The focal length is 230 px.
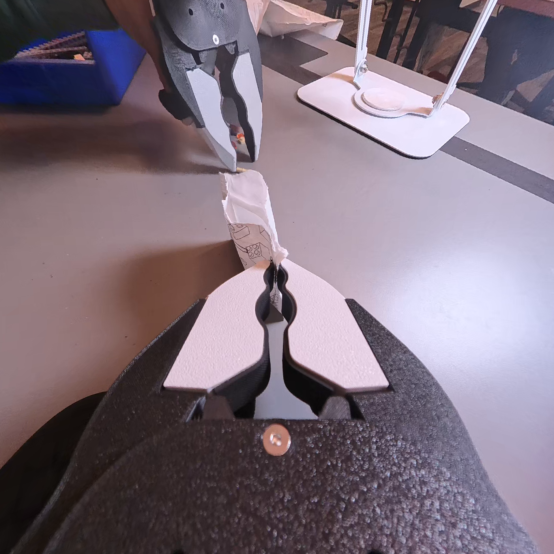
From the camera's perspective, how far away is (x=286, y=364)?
0.239 ft

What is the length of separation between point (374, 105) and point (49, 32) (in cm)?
37.2

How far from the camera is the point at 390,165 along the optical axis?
0.29m

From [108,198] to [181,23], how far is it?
0.541 ft

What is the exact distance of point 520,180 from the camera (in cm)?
28.3

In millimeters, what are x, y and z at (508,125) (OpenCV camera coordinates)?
(344, -226, 346)

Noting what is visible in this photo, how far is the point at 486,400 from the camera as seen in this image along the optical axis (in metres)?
0.16

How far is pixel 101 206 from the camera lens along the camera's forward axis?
0.24 metres

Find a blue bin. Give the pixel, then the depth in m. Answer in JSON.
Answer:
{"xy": [60, 69], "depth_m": 0.277}

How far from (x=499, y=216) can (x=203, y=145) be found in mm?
351

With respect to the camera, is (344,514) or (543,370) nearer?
(344,514)

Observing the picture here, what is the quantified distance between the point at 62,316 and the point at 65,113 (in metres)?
0.31

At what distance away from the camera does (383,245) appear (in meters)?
0.23

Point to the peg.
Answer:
(239, 170)

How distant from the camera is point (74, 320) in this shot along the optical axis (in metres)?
0.18

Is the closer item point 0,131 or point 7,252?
point 7,252

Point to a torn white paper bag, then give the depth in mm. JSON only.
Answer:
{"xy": [248, 215], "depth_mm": 130}

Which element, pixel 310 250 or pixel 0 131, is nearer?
pixel 310 250

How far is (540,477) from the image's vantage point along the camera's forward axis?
14.2 cm

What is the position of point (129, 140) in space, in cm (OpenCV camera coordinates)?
(-18.4, -17.0, 29.1)
